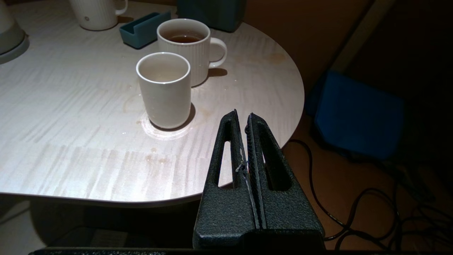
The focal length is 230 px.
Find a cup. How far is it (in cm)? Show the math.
Pixel: (177, 30)
Opposite edges: (169, 20), (210, 68)
Size in pixels = √((210 - 169)² + (68 - 20)²) = 63 px
Actual size ≈ 11.1 cm
Distance from the camera = focal length · actual size / size in pixels = 230 · 11.1 / 63 = 40.5 cm
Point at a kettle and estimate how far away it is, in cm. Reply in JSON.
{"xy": [15, 43], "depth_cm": 45.9}
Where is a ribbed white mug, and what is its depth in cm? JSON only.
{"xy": [96, 12], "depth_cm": 51.9}
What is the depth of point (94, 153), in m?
0.333
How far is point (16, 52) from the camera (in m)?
0.456
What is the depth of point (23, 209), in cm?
67.2
